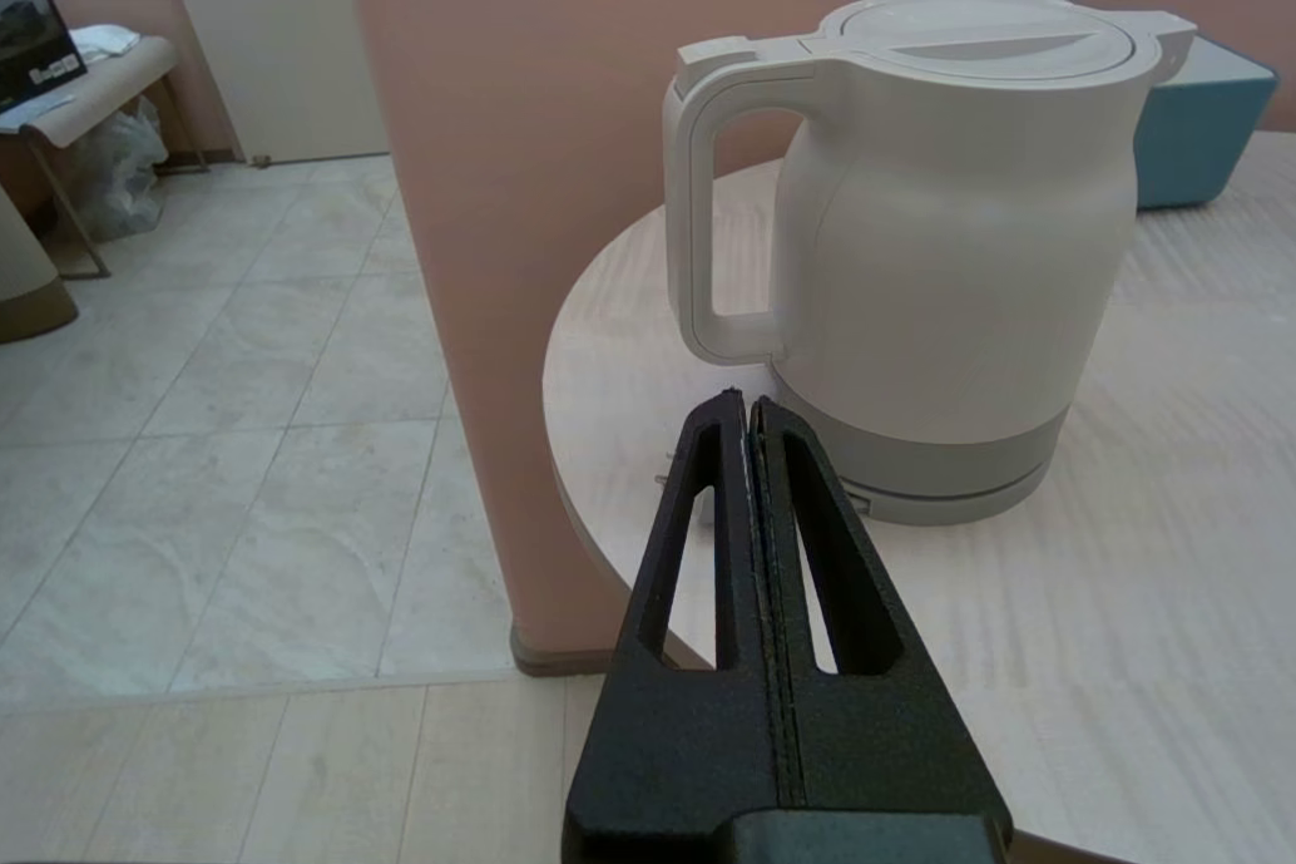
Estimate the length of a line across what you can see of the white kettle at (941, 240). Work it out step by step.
Real size ≈ 17.5 cm
Endpoints: (664, 152), (1111, 294)
Size in the image = sqrt((1111 - 664)^2 + (294 - 152)^2) = 469 px
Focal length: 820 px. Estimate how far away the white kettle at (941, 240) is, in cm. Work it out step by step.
Depth = focal length * real size / size in the image = 820 * 17.5 / 469 = 30.6 cm
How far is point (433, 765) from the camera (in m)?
1.135
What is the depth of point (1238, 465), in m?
0.392
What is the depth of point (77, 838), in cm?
108.0
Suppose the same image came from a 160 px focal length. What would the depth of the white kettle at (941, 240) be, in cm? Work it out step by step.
Depth = focal length * real size / size in the image = 160 * 17.5 / 469 = 6.0 cm
